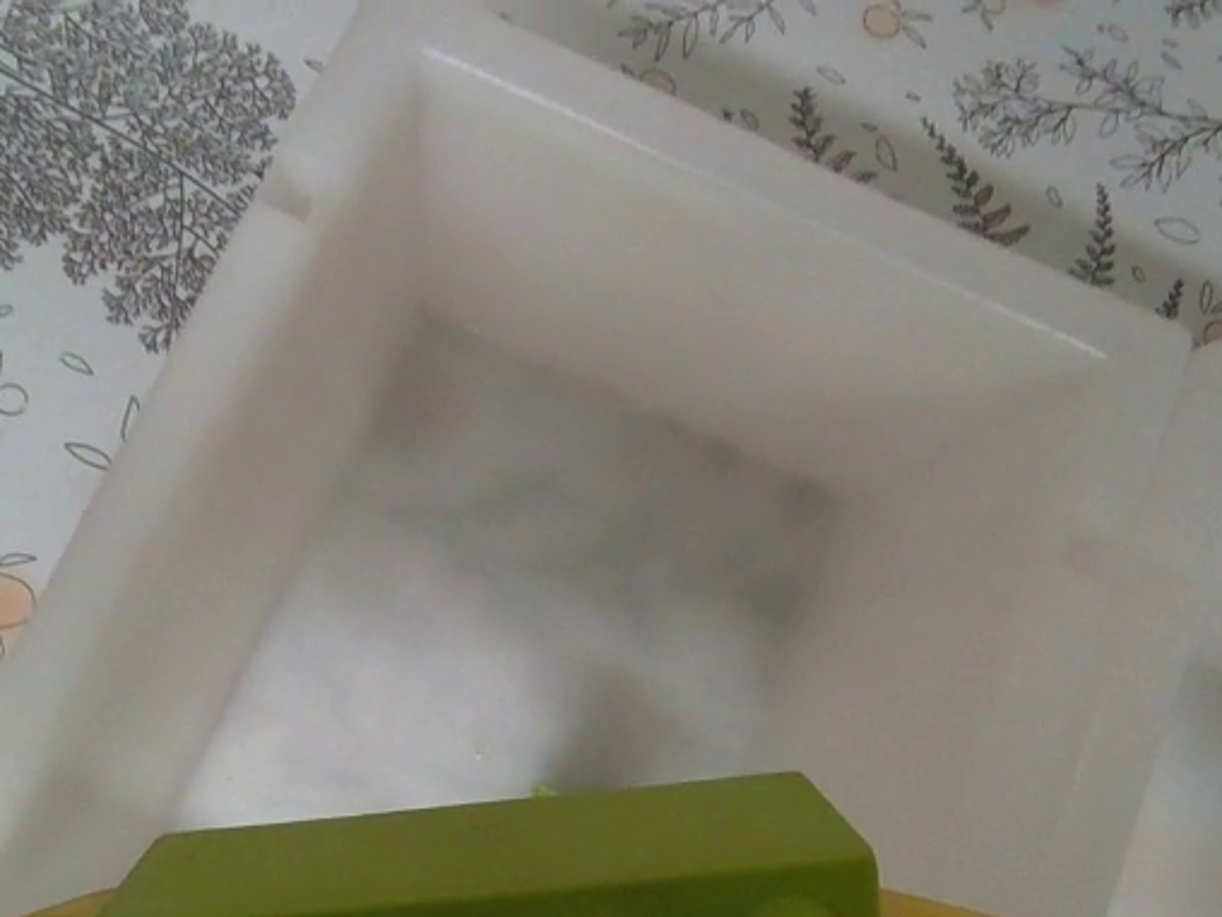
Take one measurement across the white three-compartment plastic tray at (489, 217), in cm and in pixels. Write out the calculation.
Real size ≈ 13.1 cm
Edge pixels: (116, 463), (1103, 914)
Size in pixels = sqrt((1103 - 116)^2 + (914 - 463)^2) = 1085 px
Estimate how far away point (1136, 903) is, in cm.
18.8
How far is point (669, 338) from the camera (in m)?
0.160
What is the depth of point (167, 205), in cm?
20.1
